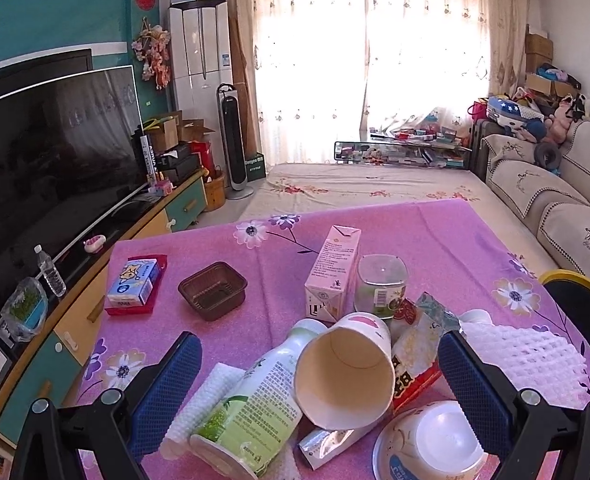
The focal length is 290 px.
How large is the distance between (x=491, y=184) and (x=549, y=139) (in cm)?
70.4

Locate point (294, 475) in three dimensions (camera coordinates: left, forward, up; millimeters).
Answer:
(4, 155, -165)

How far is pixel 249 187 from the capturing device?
100.85 inches

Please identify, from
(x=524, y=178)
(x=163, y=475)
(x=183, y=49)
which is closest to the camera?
(x=163, y=475)

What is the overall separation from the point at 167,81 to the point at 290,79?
115.2cm

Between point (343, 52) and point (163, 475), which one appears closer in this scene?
point (163, 475)

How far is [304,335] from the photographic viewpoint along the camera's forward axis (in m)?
0.239

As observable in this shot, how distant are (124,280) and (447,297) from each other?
16.31 inches

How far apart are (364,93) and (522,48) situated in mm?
1821

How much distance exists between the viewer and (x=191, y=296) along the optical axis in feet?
1.106

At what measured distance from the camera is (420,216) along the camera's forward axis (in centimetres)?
44.9

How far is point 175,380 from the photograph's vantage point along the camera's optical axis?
0.084m

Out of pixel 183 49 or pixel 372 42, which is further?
pixel 372 42

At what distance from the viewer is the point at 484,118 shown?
2.047 meters

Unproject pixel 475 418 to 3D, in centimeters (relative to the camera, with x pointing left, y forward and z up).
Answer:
(-5.6, 6.4, -5.5)

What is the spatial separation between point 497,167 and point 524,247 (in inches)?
32.81

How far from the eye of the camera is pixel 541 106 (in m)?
1.711

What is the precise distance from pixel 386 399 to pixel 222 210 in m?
2.161

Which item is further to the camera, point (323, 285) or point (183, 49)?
point (183, 49)

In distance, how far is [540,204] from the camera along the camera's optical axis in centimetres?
120.9

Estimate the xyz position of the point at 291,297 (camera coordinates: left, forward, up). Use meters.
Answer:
(0.005, 0.337, -0.068)

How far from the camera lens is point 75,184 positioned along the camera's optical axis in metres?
1.216

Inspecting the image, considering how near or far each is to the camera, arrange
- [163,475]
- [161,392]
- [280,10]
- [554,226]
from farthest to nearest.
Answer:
[280,10] → [554,226] → [163,475] → [161,392]
